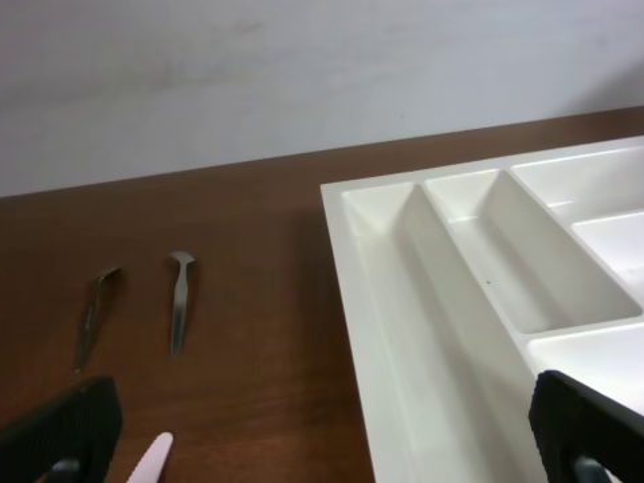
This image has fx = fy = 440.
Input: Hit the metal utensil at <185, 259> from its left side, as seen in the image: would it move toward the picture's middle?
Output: Yes.
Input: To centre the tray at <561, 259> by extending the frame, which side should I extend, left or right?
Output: Right.
